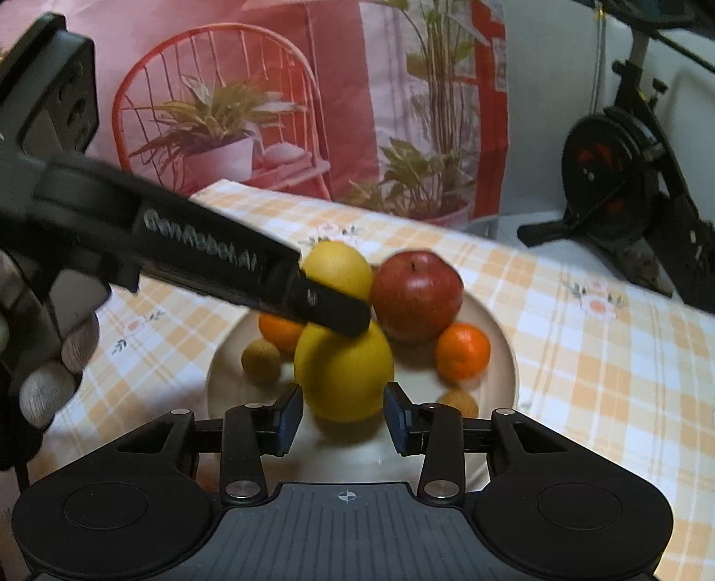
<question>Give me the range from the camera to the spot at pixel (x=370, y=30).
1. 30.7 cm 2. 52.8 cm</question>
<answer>2. 52.8 cm</answer>
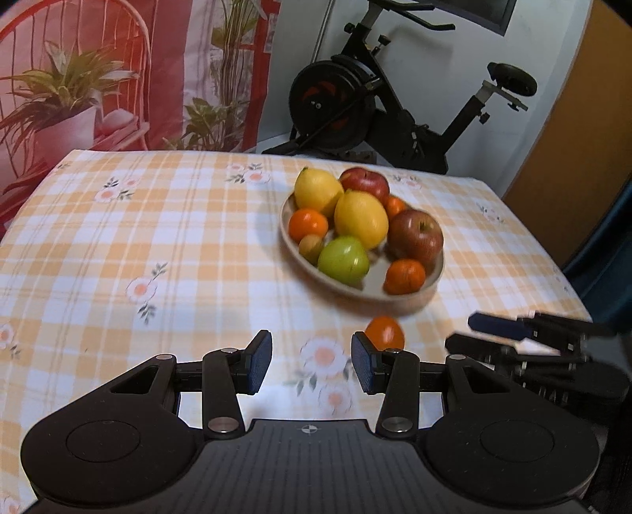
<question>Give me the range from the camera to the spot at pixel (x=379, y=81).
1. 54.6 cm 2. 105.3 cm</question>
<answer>2. 105.3 cm</answer>
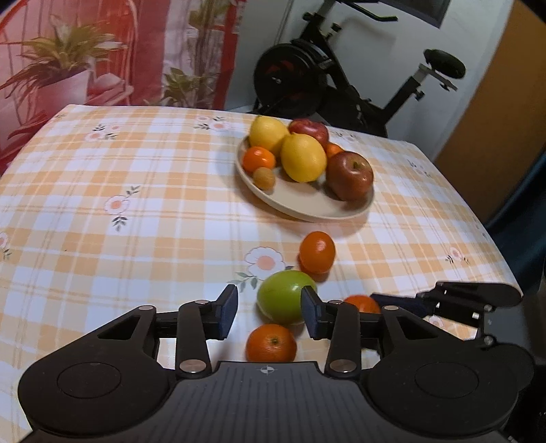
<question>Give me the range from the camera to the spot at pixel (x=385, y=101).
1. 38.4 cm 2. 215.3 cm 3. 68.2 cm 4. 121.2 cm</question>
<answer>4. 121.2 cm</answer>
